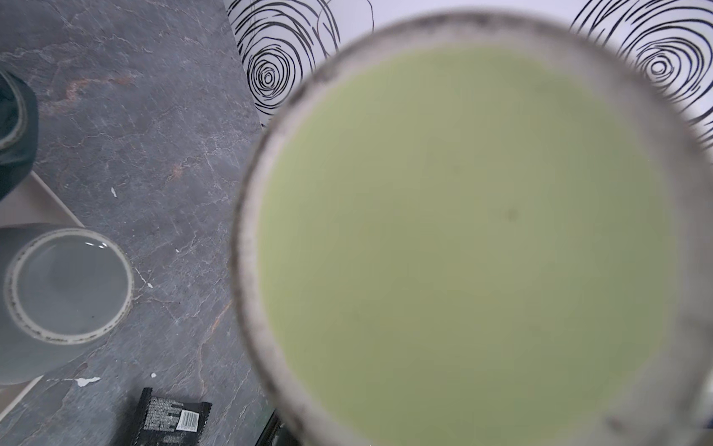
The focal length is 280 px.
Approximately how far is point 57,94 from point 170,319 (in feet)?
0.697

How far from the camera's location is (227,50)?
1.655ft

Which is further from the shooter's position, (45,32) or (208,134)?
(208,134)

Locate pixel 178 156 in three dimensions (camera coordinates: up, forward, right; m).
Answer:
(0.077, 0.336, -0.223)

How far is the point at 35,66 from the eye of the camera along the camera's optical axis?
212 mm

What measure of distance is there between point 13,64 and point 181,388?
0.293 metres

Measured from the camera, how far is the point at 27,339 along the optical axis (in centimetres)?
10.7

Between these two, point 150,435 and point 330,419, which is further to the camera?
point 150,435

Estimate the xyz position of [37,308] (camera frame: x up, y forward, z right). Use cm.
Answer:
(-3.4, 11.1, -13.8)

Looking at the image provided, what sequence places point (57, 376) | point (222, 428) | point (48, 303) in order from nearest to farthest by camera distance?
point (48, 303) < point (57, 376) < point (222, 428)

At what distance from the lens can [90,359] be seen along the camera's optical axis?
0.205 meters

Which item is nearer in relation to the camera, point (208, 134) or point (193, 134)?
point (193, 134)

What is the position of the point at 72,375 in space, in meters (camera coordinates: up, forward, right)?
(-0.105, 0.192, -0.210)

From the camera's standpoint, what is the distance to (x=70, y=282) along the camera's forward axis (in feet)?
0.415

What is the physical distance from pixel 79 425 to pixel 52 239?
16.0 cm

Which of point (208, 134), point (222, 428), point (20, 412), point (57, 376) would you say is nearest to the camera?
point (20, 412)

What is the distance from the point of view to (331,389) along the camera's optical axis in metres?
0.044

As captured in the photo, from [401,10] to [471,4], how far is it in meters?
0.121

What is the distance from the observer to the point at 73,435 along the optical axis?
185mm

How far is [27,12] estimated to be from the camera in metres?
0.216

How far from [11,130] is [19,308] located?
69 mm

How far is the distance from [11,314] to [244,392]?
0.303m

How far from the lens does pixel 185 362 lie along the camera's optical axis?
11.13 inches
